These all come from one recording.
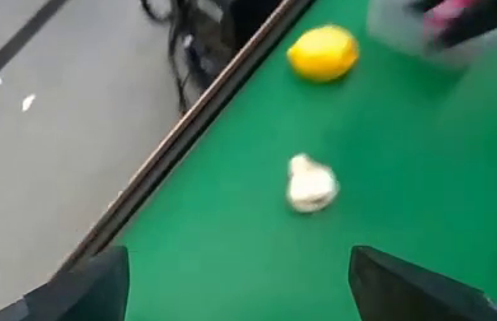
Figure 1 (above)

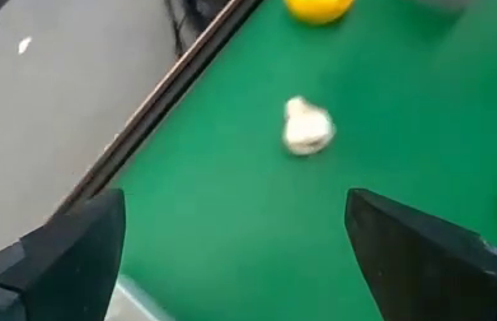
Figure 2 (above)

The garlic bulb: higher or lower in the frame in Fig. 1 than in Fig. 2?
Lower.

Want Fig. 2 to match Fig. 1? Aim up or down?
Up.

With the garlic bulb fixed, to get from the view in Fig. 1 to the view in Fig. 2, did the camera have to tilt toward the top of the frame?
No.

